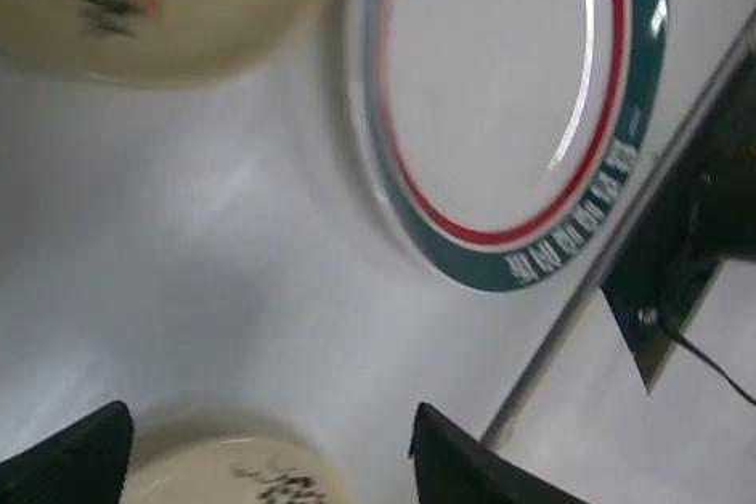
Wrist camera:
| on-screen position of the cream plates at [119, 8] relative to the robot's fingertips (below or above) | Above |
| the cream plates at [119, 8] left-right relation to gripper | Left |
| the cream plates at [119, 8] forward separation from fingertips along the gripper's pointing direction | 10 cm |
